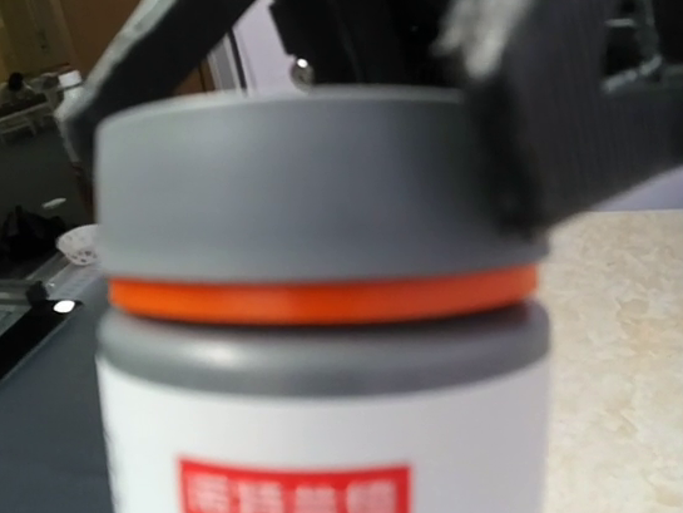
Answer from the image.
viewer distance to point 662,227:
614 mm.
nearer of point 563,321 and point 658,390:
Point 658,390.
which nearer point 153,8 or point 41,232:
Point 153,8.
